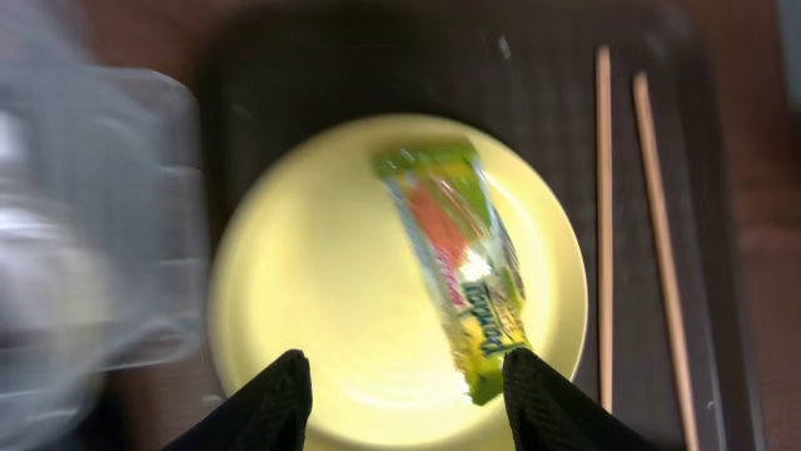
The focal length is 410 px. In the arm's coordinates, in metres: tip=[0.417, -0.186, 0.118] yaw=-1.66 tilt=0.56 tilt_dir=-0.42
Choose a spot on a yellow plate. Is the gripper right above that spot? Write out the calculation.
Yellow plate: pixel (318, 290)
Where the gripper would land: (356, 308)
Offset right in the image ≈ -0.019 m
Offset up in the image ≈ 0.009 m
Image right, in the arm's axes = (cos(yaw), sin(yaw)) = (cos(-1.66), sin(-1.66)) = (-0.089, -0.996)
Image up, in the arm's axes = (-sin(yaw), cos(yaw)) = (0.996, -0.089)
Move = offset right · image right + offset up · image up = -0.019 · (-0.089, -0.996) + 0.009 · (0.996, -0.089) = (0.011, 0.018) m
Target = tip + move = (0.417, -0.186) + (0.011, 0.018) = (0.428, -0.168) m
Distance to move = √(0.011² + 0.018²) = 0.021 m
Lined up (within 0.02 m)? 0.021 ≥ 0.02, so no
